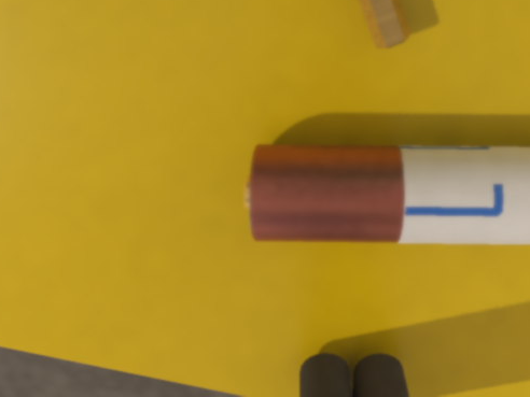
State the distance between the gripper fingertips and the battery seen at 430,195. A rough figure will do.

0.05 metres

